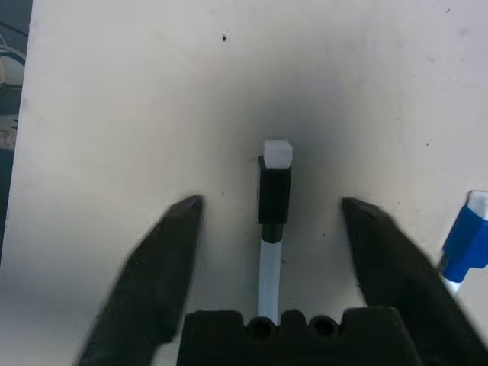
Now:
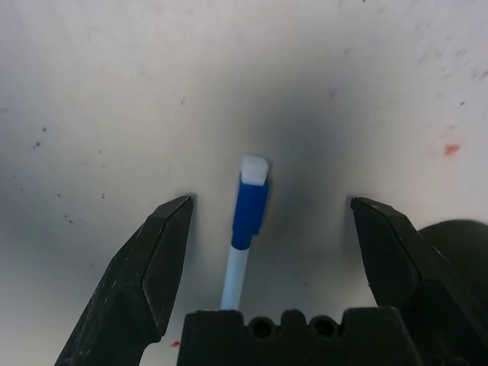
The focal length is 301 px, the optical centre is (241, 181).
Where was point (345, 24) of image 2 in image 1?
out of view
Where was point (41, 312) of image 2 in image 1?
hidden
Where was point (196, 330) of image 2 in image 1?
on the gripper
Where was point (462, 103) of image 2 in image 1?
out of view
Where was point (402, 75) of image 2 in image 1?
out of view
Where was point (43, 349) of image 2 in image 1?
out of view
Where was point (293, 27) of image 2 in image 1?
out of view
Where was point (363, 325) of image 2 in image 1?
on the gripper
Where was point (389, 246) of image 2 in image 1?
on the gripper
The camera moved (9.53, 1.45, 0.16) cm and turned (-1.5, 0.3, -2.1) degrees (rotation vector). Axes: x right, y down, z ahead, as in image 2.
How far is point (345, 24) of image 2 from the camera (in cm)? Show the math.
Same point in image 1: out of view, so can't triangulate
Estimated depth ≈ 9.7 cm
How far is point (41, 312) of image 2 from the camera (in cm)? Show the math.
Same point in image 1: hidden, so can't triangulate
Estimated depth ≈ 15.7 cm
